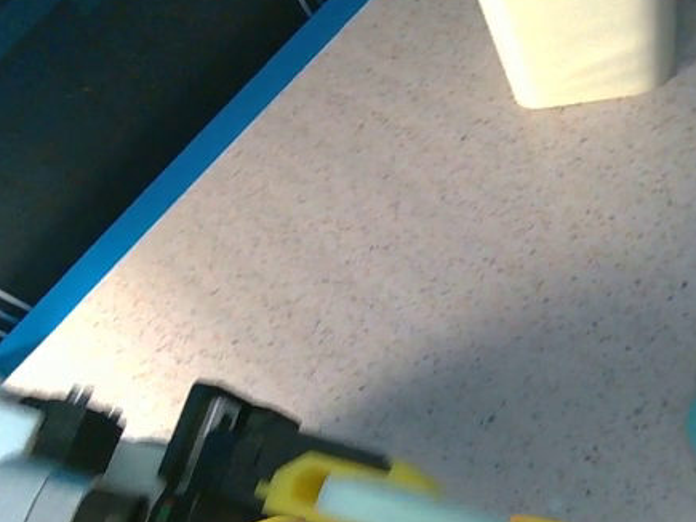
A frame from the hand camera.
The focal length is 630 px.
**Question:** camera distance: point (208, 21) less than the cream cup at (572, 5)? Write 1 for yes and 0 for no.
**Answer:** 0

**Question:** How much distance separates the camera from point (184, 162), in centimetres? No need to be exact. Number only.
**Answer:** 67

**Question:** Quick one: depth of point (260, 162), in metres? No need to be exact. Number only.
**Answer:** 0.60

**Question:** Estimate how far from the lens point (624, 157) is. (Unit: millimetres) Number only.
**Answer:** 428

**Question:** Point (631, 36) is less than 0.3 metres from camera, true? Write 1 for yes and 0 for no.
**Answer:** 0

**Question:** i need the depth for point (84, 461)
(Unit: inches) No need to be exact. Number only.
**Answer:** 6

